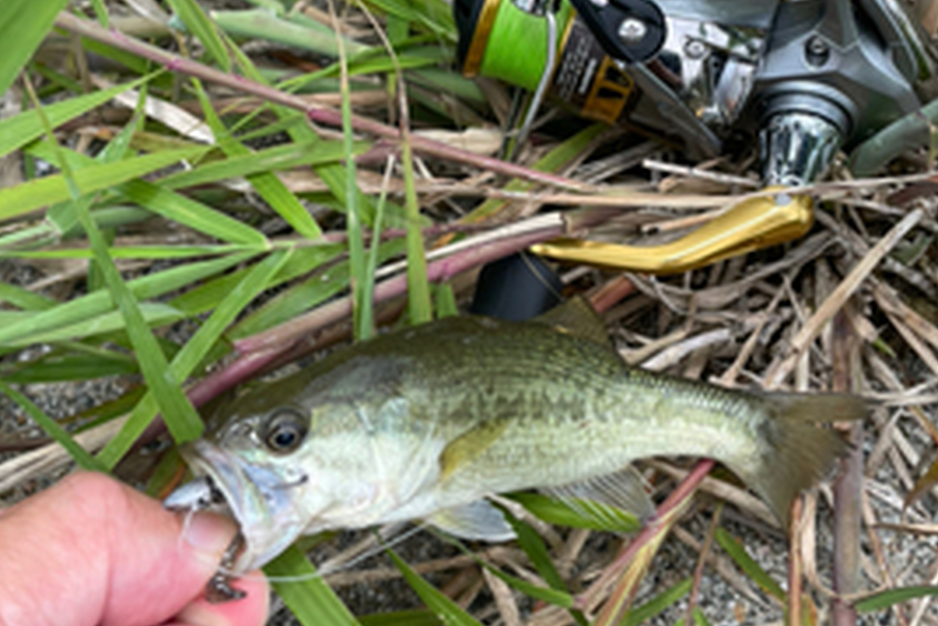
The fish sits 0.384 m from the camera.
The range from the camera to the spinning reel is 0.439 m.
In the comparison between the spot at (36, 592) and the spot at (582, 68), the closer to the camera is the spot at (36, 592).
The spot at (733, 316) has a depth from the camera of 0.461 m.
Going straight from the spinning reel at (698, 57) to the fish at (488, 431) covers 0.122 m.
